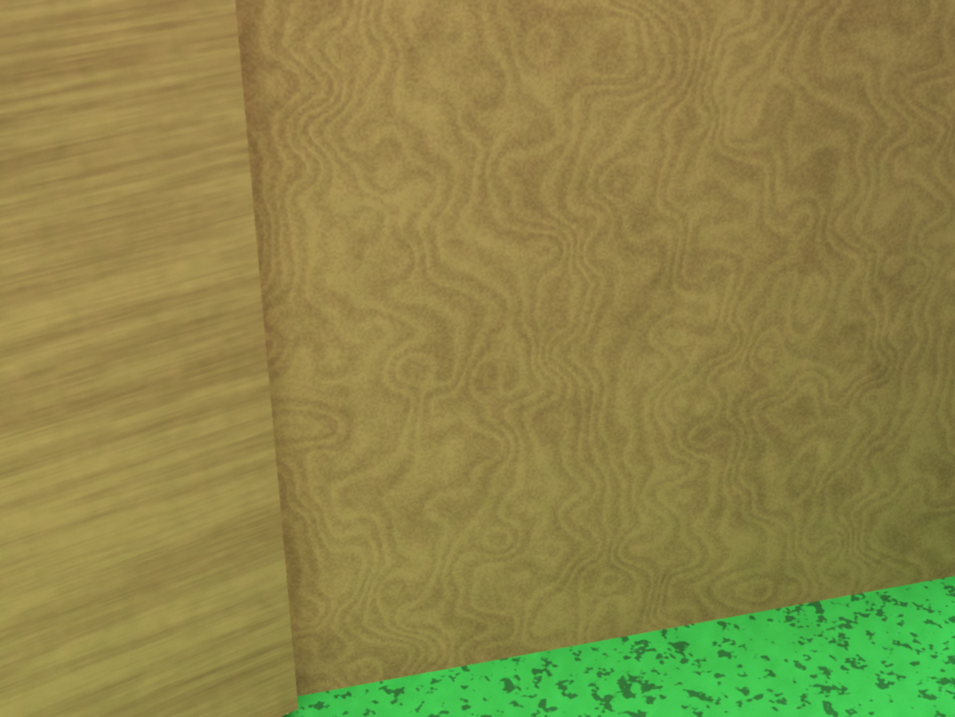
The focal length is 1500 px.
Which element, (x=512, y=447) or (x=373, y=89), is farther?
(x=512, y=447)

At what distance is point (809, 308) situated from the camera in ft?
1.554

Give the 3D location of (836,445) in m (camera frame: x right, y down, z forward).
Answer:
(0.120, 0.029, 0.501)

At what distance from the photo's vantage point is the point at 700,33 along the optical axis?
42.2 centimetres

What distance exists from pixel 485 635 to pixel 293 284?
0.145 m

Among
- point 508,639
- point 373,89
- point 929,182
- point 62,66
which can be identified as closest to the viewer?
point 62,66

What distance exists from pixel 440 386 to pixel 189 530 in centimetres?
8.5

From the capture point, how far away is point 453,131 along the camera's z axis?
416 mm

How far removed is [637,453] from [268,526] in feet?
0.396

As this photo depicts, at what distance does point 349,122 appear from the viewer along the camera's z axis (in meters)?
0.407

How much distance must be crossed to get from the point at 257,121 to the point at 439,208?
58mm

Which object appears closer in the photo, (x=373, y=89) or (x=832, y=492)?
(x=373, y=89)

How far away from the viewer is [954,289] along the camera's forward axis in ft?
1.592

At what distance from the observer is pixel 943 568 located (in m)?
0.539

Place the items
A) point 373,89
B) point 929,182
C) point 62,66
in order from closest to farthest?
point 62,66 → point 373,89 → point 929,182

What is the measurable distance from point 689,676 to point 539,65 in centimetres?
20.9

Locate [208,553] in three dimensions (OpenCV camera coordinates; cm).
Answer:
(-7.8, 5.6, 43.5)

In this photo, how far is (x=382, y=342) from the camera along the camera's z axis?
43.9 cm

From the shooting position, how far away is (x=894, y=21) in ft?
1.432

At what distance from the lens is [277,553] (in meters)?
0.450

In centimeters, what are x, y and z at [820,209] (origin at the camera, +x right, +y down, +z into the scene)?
(10.5, -4.6, 45.8)

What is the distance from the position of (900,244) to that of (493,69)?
0.149m
